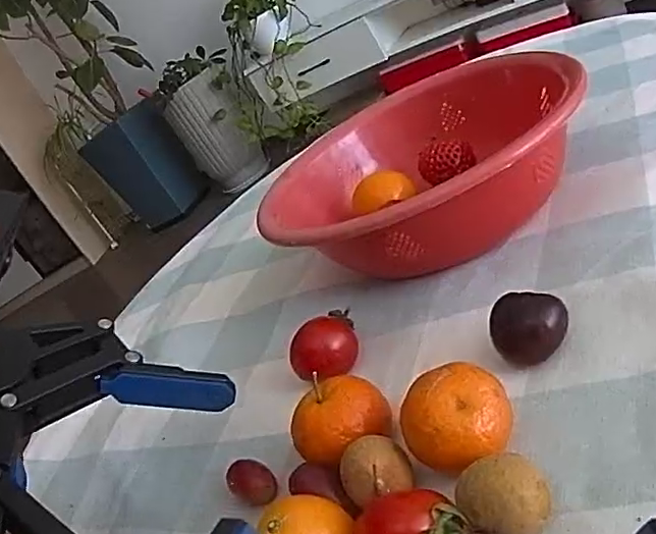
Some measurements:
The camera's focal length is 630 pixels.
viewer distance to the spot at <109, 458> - 357 mm
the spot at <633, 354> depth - 201 mm
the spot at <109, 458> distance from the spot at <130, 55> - 2432 mm
